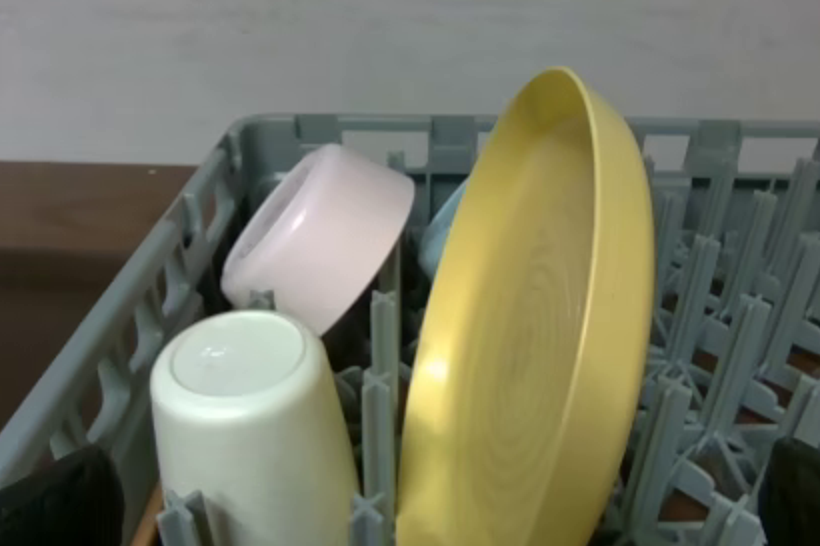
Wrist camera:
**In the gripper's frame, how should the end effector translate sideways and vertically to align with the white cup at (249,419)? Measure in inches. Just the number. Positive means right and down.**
[-2.1, 2.0]

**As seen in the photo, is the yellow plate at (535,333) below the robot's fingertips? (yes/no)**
no

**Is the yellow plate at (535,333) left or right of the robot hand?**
right

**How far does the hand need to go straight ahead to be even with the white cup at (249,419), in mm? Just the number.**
84

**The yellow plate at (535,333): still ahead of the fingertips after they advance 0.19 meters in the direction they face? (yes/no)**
no

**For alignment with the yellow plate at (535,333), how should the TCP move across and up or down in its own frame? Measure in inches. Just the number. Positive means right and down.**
[1.5, 2.1]

